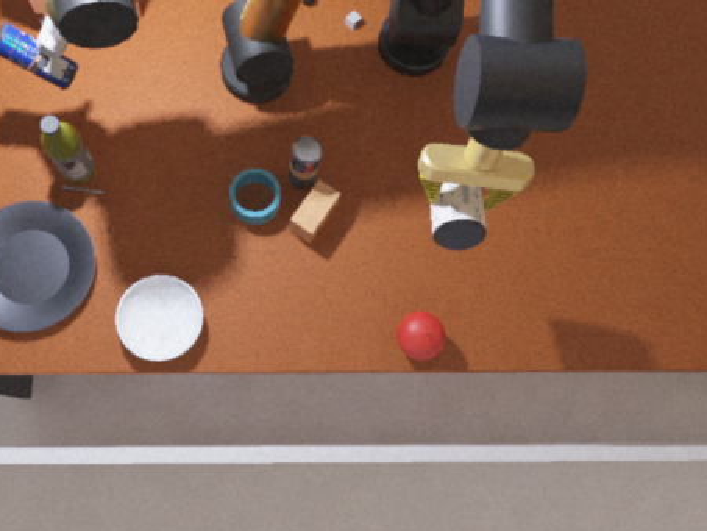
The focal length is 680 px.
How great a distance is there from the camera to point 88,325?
117.1 centimetres

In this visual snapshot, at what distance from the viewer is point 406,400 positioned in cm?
183.5

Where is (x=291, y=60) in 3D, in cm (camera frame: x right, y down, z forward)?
(-11.5, -37.1, 121.8)

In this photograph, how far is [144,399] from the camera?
1737mm

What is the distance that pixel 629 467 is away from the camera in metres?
1.875

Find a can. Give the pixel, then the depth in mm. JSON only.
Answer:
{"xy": [305, 163], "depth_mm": 1163}

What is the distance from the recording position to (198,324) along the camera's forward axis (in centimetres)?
117.2

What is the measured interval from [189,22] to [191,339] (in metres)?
0.651

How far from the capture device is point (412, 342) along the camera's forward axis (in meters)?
1.176

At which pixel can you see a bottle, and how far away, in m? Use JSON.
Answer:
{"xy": [66, 150], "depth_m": 1.103}

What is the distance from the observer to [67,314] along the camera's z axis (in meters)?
1.151

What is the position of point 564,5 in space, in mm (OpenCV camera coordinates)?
(427, -537, 1467)

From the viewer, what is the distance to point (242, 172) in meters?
1.231

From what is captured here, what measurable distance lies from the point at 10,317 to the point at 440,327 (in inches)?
29.77
